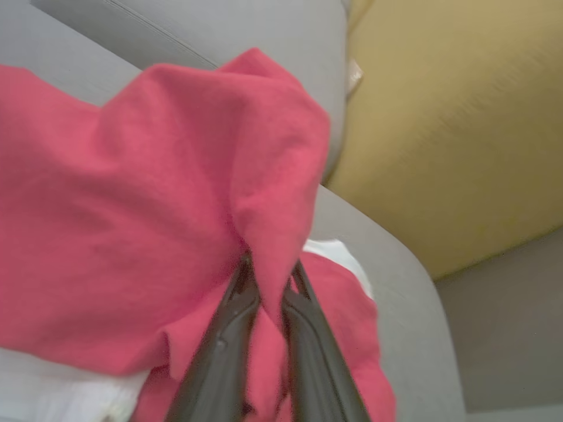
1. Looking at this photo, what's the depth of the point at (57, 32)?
around 27.6 cm
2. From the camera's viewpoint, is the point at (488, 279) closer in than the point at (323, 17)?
yes
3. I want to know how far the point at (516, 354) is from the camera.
around 44.4 cm
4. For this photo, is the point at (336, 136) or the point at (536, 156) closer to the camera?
the point at (536, 156)
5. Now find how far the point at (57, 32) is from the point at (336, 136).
around 43.2 cm
